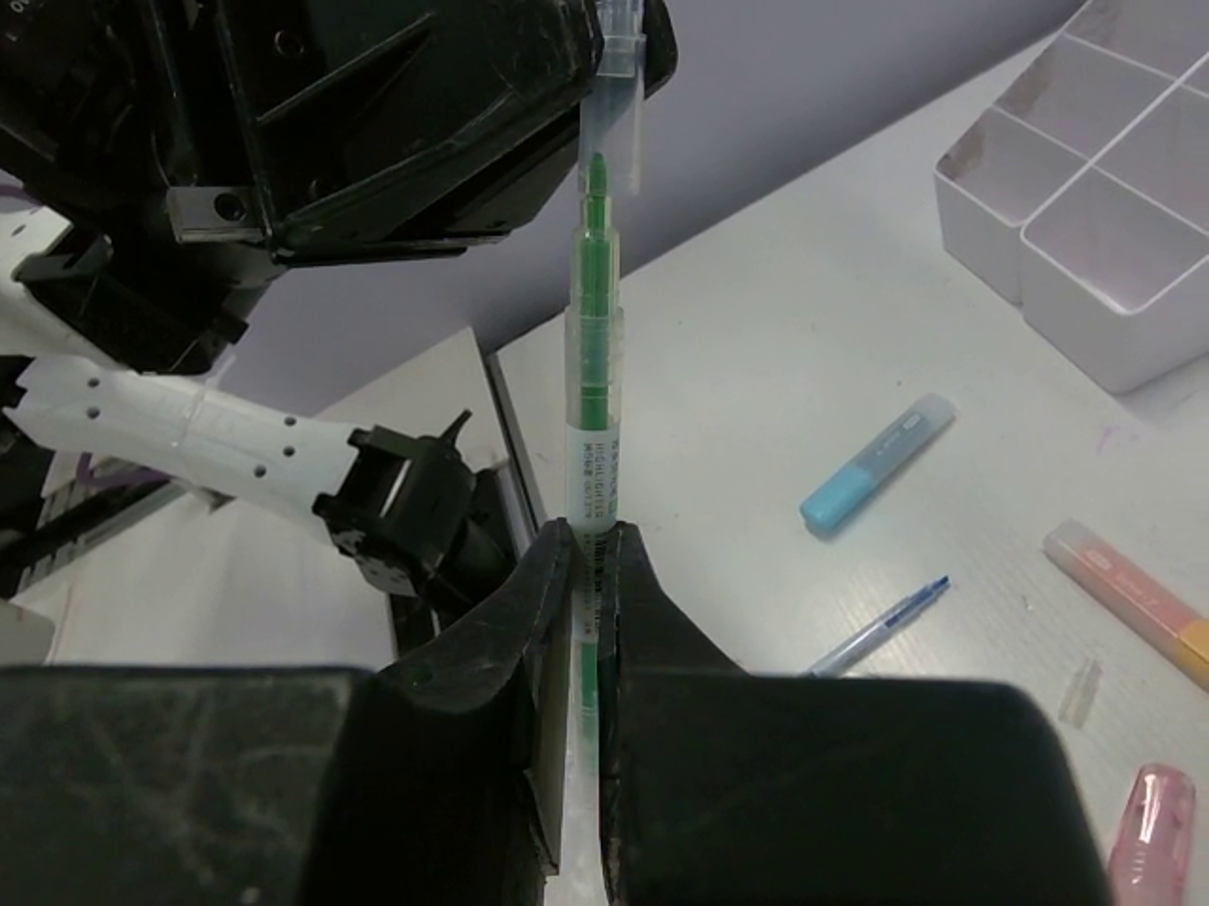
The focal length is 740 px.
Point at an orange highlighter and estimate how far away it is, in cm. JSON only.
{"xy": [1134, 595], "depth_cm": 35.8}
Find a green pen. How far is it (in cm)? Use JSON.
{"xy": [594, 359], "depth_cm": 12.6}
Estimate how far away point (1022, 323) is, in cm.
48.9
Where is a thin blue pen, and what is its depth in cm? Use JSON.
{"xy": [879, 623], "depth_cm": 40.9}
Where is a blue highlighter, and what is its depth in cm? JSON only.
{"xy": [875, 463], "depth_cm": 45.8}
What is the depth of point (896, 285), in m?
0.55
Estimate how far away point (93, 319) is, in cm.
25.5
